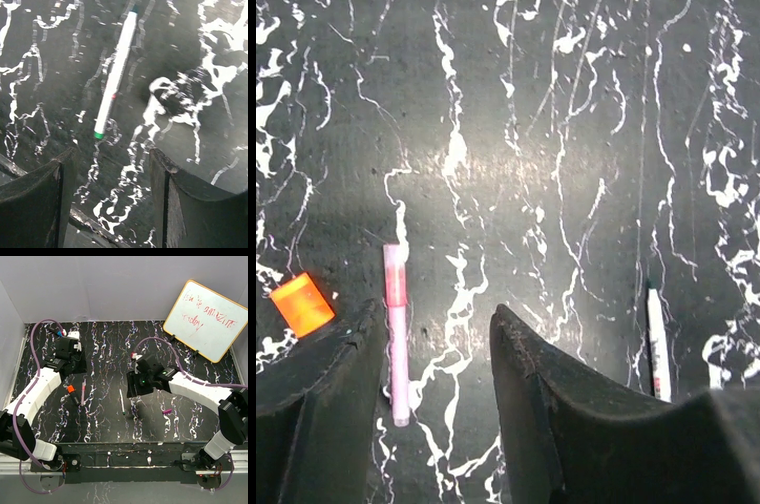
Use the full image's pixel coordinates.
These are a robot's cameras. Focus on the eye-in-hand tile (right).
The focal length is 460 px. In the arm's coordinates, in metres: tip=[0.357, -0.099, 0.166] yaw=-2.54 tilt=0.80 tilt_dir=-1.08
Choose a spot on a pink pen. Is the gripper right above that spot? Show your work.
Pink pen: at (396, 325)
Going straight down, the gripper lands at: (413, 264)
Offset right in the picture: about -0.012 m
Offset up in the picture: about -0.038 m
Picture right, in the arm's axes = (cos(yaw), sin(yaw)) = (cos(-2.54), sin(-2.54)) = (-0.824, -0.566)
Picture up, in the arm's axes = (-sin(yaw), cos(yaw)) = (0.566, -0.824)
Move = offset right * picture right + offset up * picture up = -0.012 * (-0.824, -0.566) + (-0.038) * (0.566, -0.824) = (-0.012, 0.038) m
Goal = tip + move = (0.357, -0.099) + (-0.012, 0.038) = (0.345, -0.061) m
Distance to move = sqrt((-0.012)^2 + 0.038^2) = 0.040 m
Lined up (within 0.02 m)? 0.040 >= 0.02, so no
